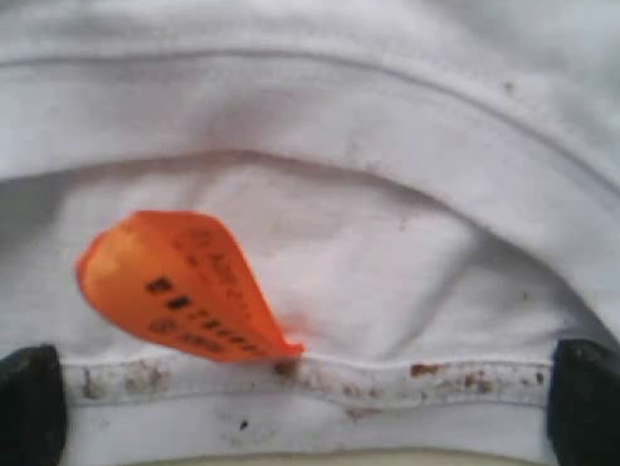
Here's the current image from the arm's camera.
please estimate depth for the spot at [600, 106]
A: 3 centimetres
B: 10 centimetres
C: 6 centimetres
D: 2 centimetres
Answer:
B
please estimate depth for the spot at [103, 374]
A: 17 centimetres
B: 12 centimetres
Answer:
B
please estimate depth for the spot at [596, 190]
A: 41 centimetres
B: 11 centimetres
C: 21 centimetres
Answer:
B
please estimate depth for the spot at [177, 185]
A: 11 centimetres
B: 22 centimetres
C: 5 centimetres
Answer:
A
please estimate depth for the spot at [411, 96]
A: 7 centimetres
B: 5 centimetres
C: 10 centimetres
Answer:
C
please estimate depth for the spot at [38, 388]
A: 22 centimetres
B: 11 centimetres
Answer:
B
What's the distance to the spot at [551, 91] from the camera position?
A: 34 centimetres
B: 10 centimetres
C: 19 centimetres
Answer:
B
